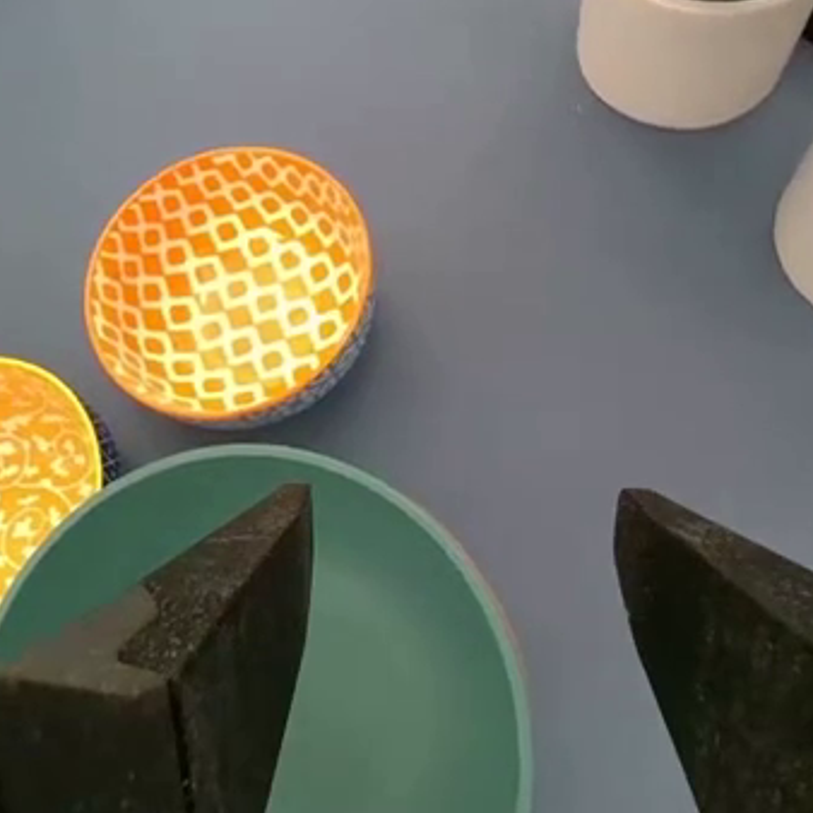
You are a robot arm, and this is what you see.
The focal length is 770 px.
For the TCP to aim directly at the green bowl at (412, 717), the required in-plane correction is 0.005 m left and 0.122 m down.
The yellow-orange patterned bowl at (229, 265) sits 0.281 m from the gripper's fingertips.
In the gripper's forward direction, the gap from the tips to the green bowl at (412, 717) measures 0.089 m.
